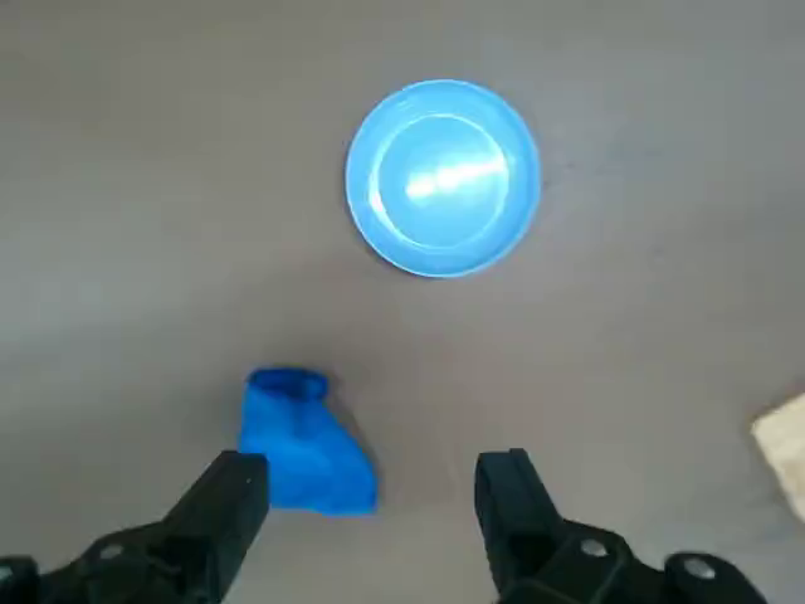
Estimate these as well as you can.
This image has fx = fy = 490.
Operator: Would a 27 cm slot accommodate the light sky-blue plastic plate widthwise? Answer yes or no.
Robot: Yes
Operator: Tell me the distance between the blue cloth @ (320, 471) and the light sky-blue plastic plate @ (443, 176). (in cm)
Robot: 34.9 cm
